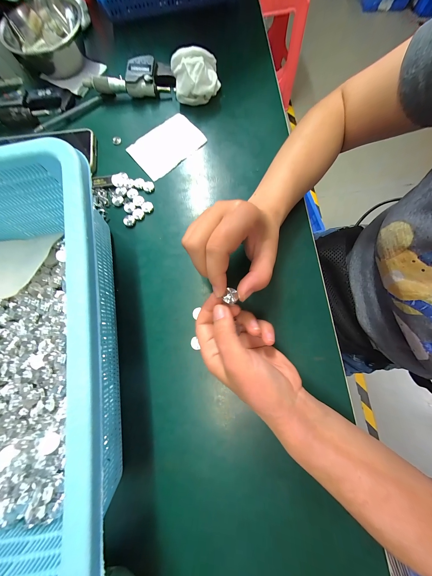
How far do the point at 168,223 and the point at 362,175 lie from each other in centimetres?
57.7

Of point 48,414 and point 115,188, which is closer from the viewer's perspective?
point 48,414

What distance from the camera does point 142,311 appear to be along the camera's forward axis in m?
0.236

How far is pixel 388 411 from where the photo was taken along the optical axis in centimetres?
112.2

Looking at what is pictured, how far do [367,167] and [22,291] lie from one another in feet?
2.512

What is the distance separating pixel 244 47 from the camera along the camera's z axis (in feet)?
1.072

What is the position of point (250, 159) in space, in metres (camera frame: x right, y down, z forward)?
(0.050, -0.189, 0.273)

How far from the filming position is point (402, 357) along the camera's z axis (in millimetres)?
260

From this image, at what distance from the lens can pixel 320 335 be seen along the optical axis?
224 mm

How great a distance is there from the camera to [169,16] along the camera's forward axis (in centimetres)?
33.5

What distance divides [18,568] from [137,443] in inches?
3.95

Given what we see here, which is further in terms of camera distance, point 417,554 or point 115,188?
point 115,188

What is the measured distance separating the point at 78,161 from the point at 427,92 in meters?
0.310

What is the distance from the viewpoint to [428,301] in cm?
17.7

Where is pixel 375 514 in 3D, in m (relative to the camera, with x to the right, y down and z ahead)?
(0.119, 0.169, 0.139)

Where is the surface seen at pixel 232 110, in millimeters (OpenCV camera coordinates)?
(27, -283, 297)

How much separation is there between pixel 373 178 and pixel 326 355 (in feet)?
1.879

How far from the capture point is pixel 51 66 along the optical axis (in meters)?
0.303

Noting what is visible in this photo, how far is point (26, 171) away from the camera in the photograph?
18.2 cm

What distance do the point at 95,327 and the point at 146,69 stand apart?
0.395 m

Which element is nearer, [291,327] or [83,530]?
[83,530]

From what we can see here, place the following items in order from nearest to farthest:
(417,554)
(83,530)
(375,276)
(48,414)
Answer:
1. (83,530)
2. (417,554)
3. (48,414)
4. (375,276)

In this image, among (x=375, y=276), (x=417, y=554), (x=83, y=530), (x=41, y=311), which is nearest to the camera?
(x=83, y=530)
